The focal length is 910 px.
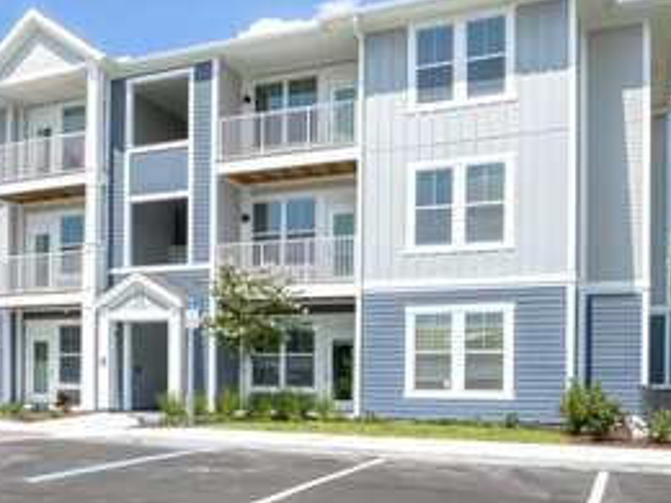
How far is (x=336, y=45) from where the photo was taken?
77.4 ft

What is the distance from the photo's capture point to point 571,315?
2067 cm

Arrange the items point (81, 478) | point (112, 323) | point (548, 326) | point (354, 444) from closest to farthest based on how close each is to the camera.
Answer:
point (81, 478), point (354, 444), point (548, 326), point (112, 323)

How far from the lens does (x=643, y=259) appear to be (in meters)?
21.7

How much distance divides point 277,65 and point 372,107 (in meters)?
3.81

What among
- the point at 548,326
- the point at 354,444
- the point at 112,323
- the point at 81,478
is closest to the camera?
the point at 81,478

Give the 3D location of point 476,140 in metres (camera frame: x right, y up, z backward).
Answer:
(3.07, 2.52, -21.60)

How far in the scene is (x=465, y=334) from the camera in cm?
2152

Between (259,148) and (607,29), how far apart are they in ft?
28.5

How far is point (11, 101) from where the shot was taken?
27603 millimetres

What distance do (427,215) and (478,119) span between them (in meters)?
2.43

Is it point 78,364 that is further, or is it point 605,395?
point 78,364

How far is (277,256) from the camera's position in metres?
24.1

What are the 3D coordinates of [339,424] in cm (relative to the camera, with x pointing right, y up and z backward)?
(2, -386, -2075)

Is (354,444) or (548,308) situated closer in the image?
(354,444)

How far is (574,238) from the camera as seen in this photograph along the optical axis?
20.7m

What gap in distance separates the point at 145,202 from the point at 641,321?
510 inches

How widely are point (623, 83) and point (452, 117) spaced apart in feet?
13.5

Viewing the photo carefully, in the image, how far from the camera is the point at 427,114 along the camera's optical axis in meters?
22.0

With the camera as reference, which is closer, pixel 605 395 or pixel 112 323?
pixel 605 395

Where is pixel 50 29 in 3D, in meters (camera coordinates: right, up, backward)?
(-8.41, 6.61, -25.92)

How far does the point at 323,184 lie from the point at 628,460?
11129 millimetres

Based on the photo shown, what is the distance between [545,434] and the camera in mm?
19485
